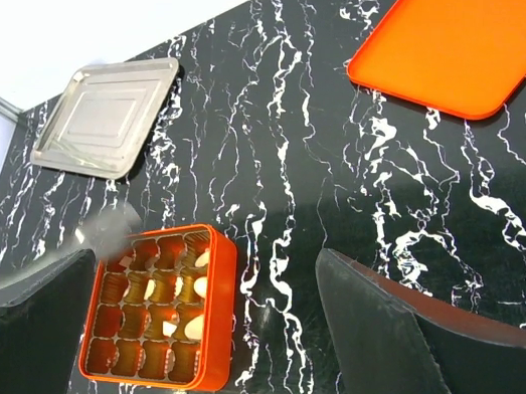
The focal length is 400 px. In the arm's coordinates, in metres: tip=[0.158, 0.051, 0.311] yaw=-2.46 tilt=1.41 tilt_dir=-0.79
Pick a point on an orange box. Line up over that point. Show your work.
Orange box: pixel (147, 337)
Where the gripper would land: (376, 359)
Error right in the image ≈ -0.247 m
Error up in the image ≈ 0.041 m
Image right, in the arm's axes = (cos(yaw), sin(yaw)) = (cos(-2.46), sin(-2.46)) = (-0.777, -0.630)
Image up, in the arm's axes = (-sin(yaw), cos(yaw)) = (0.630, -0.777)
Move = error right × image right + error up × image up = -0.247 × (-0.777, -0.630) + 0.041 × (0.630, -0.777) = (0.218, 0.124) m
New position = tip + move = (0.158, 0.051) + (0.218, 0.124) = (0.376, 0.175) m
Distance to move = √(0.218² + 0.124²) = 0.251 m
Lined up before moving (within 0.02 m)? 0.251 ≥ 0.02, so no
